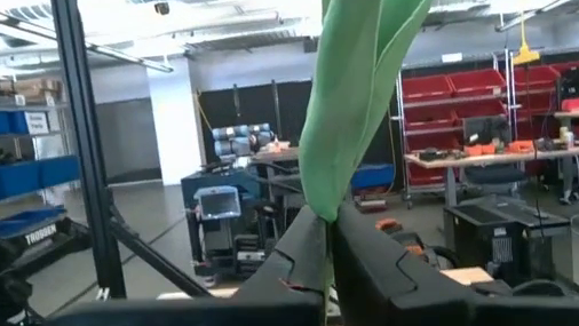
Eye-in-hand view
viewer distance to the spot at pixel (x=2, y=175):
11.0 ft.
viewer distance to the spot at pixel (x=541, y=85):
12.8 ft.
viewer distance to the spot at pixel (x=442, y=224):
11.3 ft.
